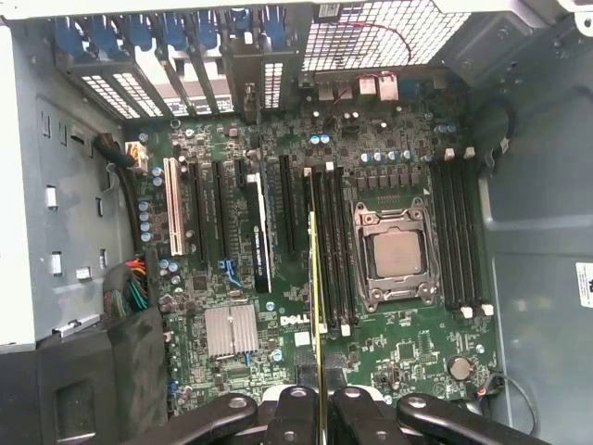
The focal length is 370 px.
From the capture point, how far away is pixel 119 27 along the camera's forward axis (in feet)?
0.709

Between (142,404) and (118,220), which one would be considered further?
(118,220)

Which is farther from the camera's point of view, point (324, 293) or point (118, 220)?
point (324, 293)

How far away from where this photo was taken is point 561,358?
276 millimetres

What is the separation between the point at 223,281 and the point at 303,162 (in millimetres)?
132

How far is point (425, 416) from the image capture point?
98 mm

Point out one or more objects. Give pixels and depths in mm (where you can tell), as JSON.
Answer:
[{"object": "ram", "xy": [315, 297]}, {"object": "processor socket", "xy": [401, 255], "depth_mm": 342}]

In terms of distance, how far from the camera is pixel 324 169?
336 mm

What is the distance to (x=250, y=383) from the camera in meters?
0.334

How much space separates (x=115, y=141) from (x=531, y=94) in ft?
1.109

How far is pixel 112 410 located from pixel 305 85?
0.283m

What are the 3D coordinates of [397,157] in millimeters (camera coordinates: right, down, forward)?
(99, -68, 352)

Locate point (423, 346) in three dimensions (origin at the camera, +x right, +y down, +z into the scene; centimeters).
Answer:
(12.2, 11.2, 34.7)

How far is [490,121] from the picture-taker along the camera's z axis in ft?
1.083

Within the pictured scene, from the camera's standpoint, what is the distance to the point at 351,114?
348mm

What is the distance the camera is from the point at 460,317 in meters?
0.335

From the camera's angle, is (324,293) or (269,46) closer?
(269,46)

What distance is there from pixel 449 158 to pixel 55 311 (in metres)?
0.332
